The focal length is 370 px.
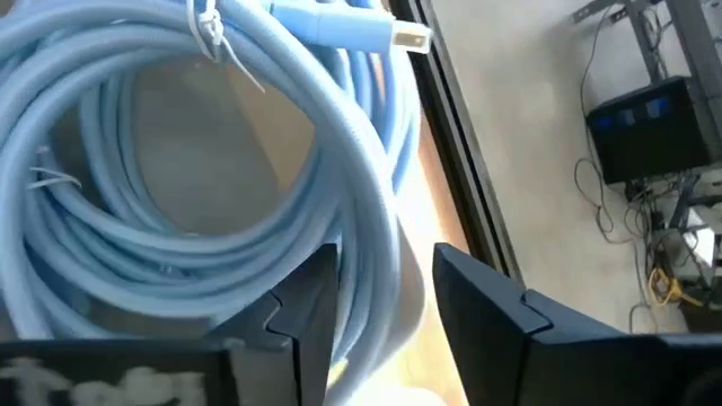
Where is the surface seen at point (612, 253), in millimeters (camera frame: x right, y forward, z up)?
(1529, 2196, -308)

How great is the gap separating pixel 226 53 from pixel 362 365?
9.5 centimetres

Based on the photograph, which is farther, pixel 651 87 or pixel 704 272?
pixel 704 272

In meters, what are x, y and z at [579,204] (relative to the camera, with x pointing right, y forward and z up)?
(1.271, 2.101, -0.015)

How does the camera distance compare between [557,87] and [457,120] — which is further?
[557,87]

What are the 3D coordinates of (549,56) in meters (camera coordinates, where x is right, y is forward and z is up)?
(1.161, 2.209, 0.879)

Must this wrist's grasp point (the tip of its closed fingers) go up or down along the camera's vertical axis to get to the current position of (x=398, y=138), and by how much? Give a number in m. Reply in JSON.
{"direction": "up", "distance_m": 0.039}

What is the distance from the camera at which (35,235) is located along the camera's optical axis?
114 millimetres

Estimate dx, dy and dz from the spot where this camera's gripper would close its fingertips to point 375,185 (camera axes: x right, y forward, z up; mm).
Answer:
(-6, -12, 23)

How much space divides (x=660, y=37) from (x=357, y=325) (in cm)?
331.8

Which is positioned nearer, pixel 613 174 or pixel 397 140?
pixel 397 140

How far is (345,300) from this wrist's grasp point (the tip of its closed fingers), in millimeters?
18

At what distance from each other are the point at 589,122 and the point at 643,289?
111.9 cm

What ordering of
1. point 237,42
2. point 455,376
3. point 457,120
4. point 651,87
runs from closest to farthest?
point 237,42
point 455,376
point 457,120
point 651,87

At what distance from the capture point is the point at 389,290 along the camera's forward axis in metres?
0.104

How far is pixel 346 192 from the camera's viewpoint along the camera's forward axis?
0.106 meters

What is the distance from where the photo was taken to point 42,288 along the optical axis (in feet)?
0.377

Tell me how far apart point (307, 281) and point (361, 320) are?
0.119ft

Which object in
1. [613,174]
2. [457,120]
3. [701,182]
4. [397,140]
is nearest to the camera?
[397,140]

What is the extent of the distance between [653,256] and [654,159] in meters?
0.791

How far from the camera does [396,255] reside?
0.103 m

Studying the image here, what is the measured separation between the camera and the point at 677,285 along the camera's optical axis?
2488 mm

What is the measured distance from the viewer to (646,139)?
6.785ft

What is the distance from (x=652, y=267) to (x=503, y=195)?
58.74 inches

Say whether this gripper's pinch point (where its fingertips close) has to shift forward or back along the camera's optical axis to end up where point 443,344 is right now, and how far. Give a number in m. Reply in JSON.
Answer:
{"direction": "forward", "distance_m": 0.147}

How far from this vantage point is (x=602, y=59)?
2.553 meters

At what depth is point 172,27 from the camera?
3.65 inches
